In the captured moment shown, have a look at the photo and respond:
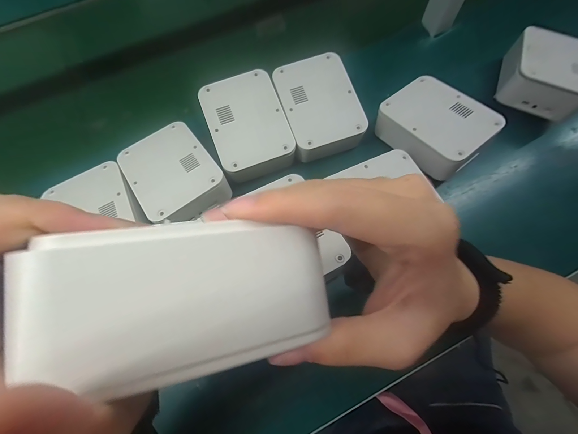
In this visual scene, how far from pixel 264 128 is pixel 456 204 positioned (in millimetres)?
276

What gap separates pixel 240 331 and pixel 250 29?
590 mm

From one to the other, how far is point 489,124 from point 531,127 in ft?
0.440

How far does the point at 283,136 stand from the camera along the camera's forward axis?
1.100ft

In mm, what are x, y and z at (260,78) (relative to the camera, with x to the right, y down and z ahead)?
(-38, -186, 352)

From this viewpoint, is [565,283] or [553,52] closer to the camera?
[565,283]

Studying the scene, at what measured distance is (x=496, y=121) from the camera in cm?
32.0

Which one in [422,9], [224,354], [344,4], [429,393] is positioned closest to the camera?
[224,354]

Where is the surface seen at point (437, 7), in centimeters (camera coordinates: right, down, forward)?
(24.1, -33.9, 42.3)

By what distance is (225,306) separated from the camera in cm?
8.3

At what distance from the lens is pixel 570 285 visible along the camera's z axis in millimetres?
222

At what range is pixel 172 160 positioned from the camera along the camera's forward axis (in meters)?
0.323

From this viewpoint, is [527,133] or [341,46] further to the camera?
[341,46]

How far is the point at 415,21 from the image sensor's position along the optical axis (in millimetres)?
452

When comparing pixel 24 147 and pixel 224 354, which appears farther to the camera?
pixel 24 147

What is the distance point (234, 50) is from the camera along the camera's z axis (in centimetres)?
51.7

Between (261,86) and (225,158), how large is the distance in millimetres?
112

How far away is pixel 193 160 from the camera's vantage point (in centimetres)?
32.0

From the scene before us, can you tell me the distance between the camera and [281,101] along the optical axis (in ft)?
1.138

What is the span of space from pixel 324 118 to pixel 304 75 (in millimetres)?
68

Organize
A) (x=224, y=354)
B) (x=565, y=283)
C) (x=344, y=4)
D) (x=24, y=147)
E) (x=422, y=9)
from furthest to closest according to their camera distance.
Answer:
1. (x=24, y=147)
2. (x=344, y=4)
3. (x=422, y=9)
4. (x=565, y=283)
5. (x=224, y=354)

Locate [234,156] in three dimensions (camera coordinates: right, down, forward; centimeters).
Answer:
(-6.8, -7.7, 32.9)

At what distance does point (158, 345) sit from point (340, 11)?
2.166ft
